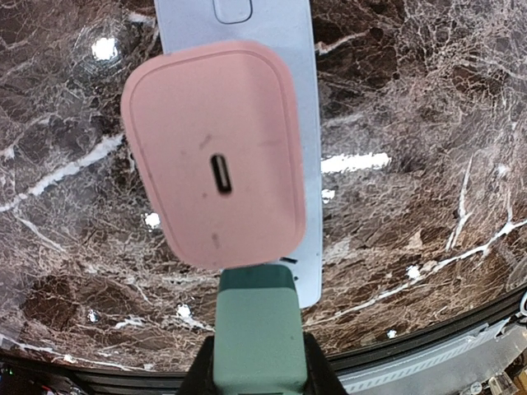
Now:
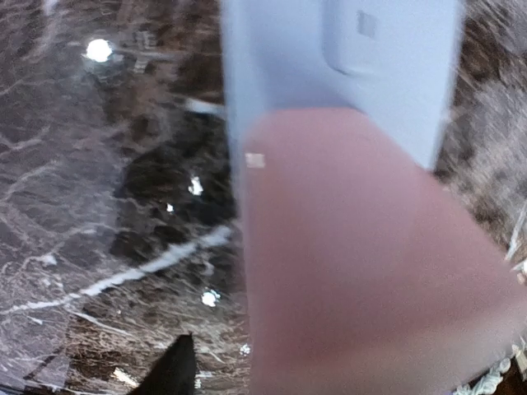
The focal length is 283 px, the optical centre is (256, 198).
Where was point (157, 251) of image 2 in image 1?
[92, 142]
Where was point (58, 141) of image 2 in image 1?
[40, 41]
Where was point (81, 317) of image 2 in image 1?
[25, 225]
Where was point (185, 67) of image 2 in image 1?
out of view
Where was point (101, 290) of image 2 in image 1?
[44, 188]
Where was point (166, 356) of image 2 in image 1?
on the gripper
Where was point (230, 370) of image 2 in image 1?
[158, 318]
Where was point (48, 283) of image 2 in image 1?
[4, 182]
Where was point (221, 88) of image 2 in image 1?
[152, 5]
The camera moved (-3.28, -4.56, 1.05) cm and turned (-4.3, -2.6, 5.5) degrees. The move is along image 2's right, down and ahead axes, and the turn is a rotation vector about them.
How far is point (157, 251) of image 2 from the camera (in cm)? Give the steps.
In image 1: (92, 142)
Lens distortion: too large to triangulate
Depth by eye ≈ 10.0 cm
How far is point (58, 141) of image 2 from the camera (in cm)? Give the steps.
In image 1: (40, 41)
Lens distortion: too large to triangulate
Depth by eye ≈ 7.1 cm
